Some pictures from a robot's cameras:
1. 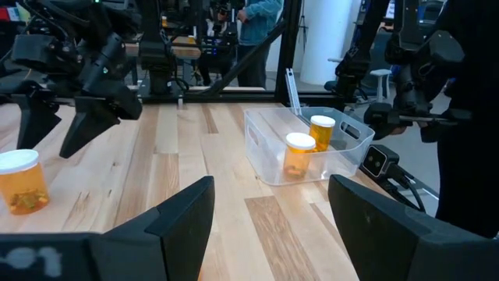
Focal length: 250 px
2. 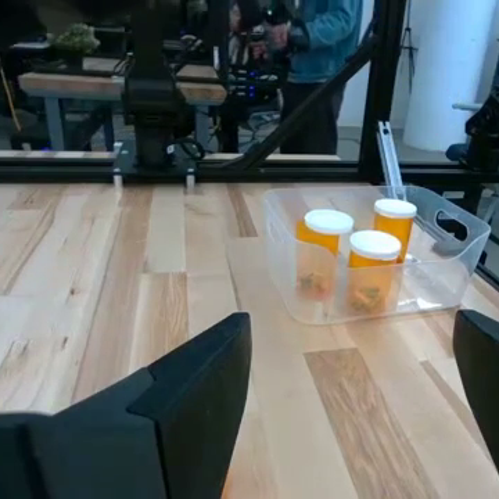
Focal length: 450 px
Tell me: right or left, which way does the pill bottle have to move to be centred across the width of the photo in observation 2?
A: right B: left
B
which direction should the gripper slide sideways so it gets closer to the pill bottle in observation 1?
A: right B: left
B
